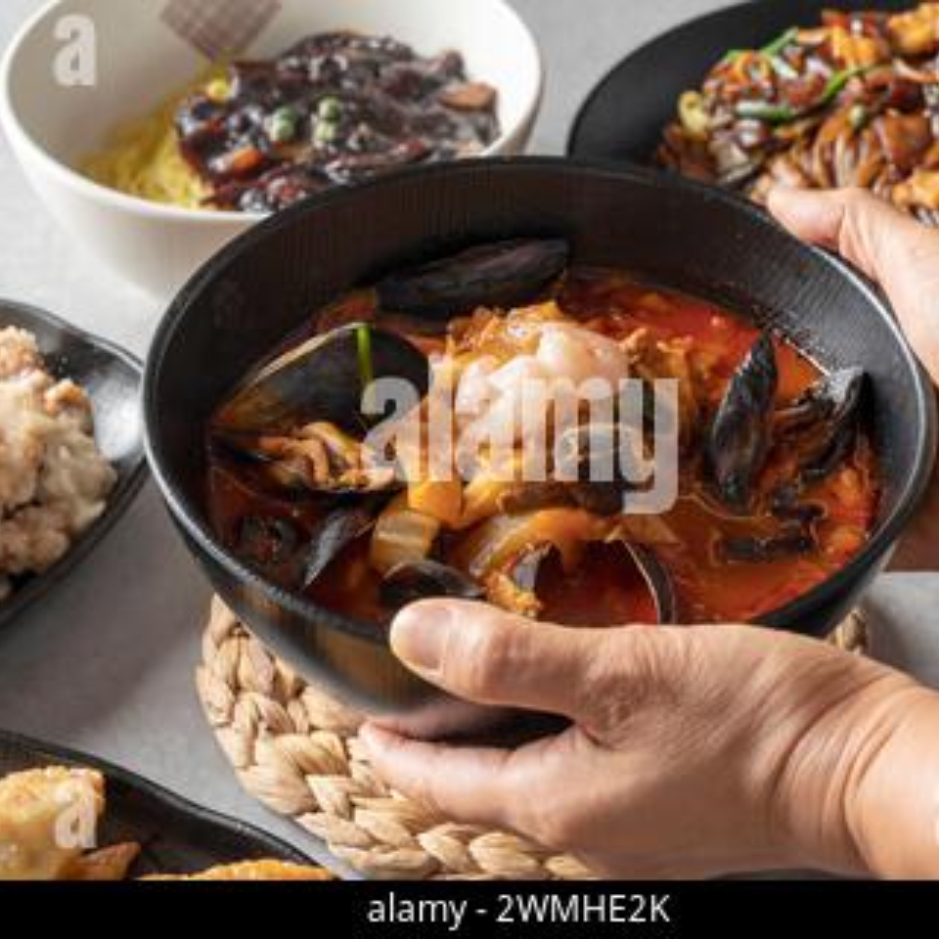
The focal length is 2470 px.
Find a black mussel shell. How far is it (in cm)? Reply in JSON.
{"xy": [324, 382], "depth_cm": 66.3}
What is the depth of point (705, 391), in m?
0.687
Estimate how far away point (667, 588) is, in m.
0.634
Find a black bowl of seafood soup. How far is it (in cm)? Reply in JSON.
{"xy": [497, 312], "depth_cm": 70.1}
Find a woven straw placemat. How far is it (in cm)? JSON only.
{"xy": [338, 776], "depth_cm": 71.4}
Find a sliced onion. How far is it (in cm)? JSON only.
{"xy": [529, 538], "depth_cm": 63.7}
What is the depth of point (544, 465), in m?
0.646
